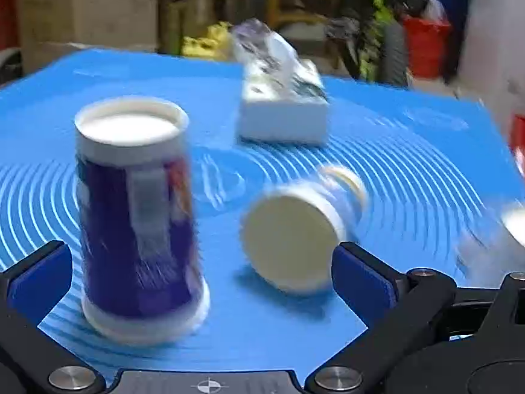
Question: From the camera, how far is the white cup @ column 295, row 239?
[1] 61 centimeters
[2] 27 centimeters
[3] 40 centimeters
Answer: [2]

Question: Exceeds 5 centimeters in width: the tissue box @ column 283, row 106?
[1] Yes
[2] No
Answer: [1]

Question: Need depth of the tissue box @ column 283, row 106 from the camera.
[1] 27 centimeters
[2] 16 centimeters
[3] 10 centimeters
[4] 45 centimeters
Answer: [4]

